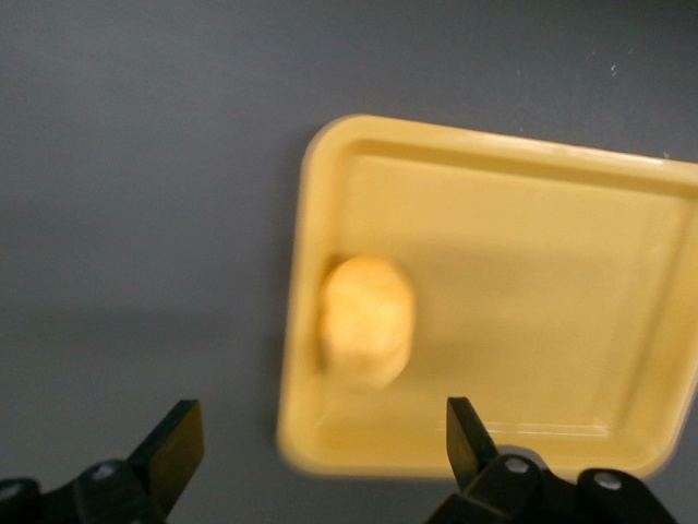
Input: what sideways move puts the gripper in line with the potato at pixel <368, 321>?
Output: right by 2.0 centimeters
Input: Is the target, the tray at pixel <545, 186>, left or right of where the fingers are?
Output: right
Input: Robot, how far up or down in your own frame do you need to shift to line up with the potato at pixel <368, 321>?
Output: up by 1.7 centimeters
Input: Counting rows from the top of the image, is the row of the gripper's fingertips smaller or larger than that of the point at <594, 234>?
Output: larger
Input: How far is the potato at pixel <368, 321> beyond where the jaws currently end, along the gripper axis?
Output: roughly 11.2 centimeters
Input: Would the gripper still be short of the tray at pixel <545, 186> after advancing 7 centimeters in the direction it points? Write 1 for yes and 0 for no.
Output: 1
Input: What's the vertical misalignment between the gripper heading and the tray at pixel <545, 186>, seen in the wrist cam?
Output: up by 10.9 centimeters
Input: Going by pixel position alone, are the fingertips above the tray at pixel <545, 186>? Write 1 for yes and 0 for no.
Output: 0
